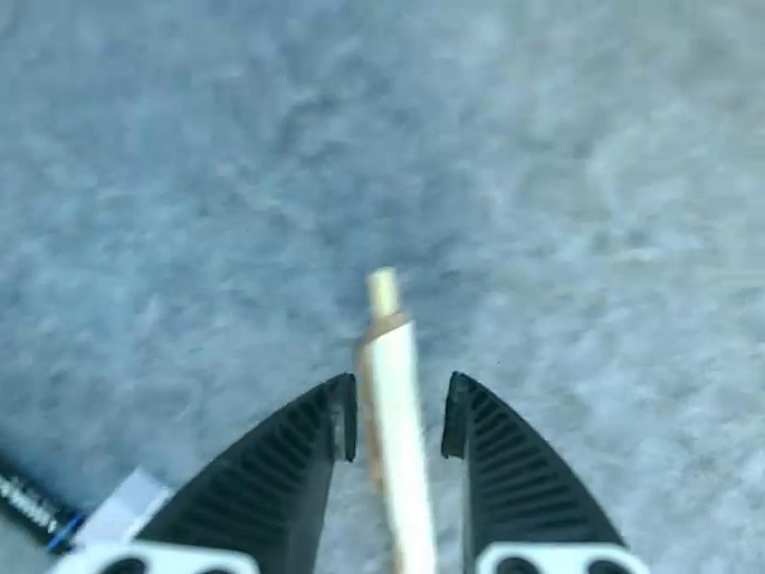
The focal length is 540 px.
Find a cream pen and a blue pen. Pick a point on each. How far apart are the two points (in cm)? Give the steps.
Cream pen: at (390, 370), depth ~ 13.6 cm
Blue pen: at (31, 512), depth ~ 13.6 cm
Difference in the image plane ~ 9.8 cm
Depth difference = 13.6 - 13.6 = 0.0 cm
Straight-line distance = sqrt(difference in the image plane**2 + depth difference**2) = sqrt(9.8**2 + 0.0**2) = 9.8 cm
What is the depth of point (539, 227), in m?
0.132
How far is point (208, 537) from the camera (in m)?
0.079
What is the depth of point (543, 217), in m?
0.132
